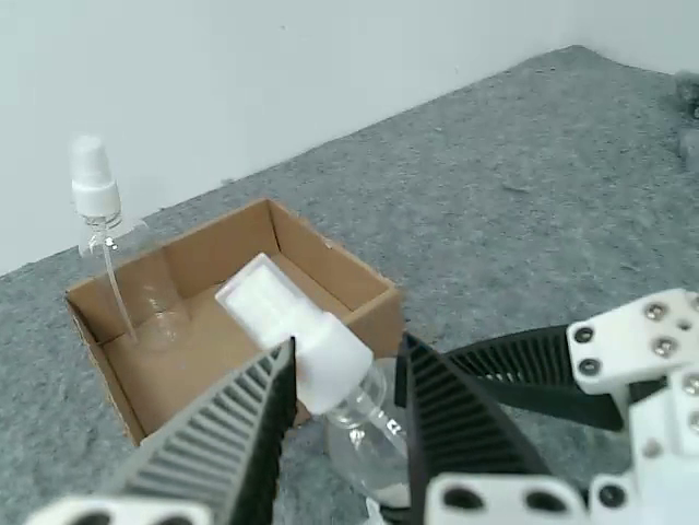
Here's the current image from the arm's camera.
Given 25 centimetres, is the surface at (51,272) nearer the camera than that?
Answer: No
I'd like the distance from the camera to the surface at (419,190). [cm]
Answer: 47.5 centimetres
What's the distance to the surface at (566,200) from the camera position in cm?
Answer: 43.7 centimetres
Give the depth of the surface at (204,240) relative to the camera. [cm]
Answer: 38.9 centimetres
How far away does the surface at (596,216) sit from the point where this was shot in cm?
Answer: 41.6 centimetres
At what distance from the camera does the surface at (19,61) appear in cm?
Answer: 39.7 centimetres
